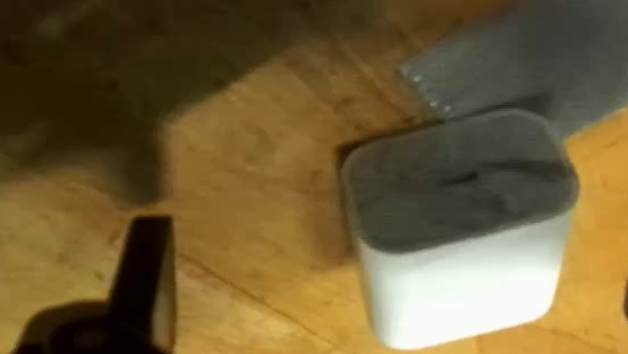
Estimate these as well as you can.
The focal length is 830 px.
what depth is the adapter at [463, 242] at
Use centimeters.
15.0 cm

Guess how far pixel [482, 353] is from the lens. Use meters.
0.254 m

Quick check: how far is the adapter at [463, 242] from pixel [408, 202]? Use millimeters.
12 mm

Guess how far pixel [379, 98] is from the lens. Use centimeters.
15.6 cm

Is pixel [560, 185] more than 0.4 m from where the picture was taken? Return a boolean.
False

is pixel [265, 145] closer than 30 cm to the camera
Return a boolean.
True

